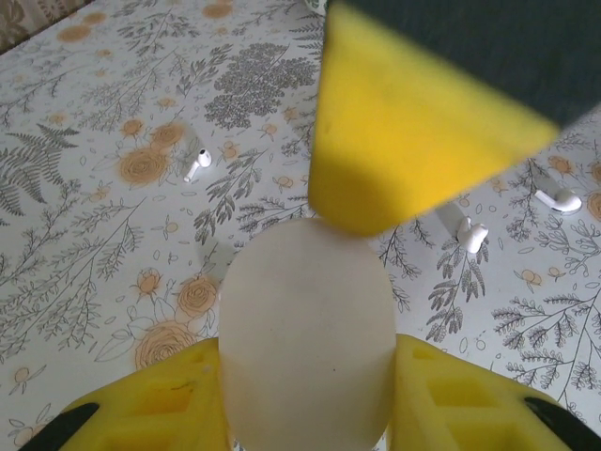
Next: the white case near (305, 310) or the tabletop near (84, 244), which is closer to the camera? the white case
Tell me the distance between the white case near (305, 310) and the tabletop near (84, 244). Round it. 26 centimetres
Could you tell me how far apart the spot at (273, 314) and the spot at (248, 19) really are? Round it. 49 centimetres
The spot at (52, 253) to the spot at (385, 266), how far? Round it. 25 centimetres
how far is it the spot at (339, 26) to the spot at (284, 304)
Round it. 5 centimetres
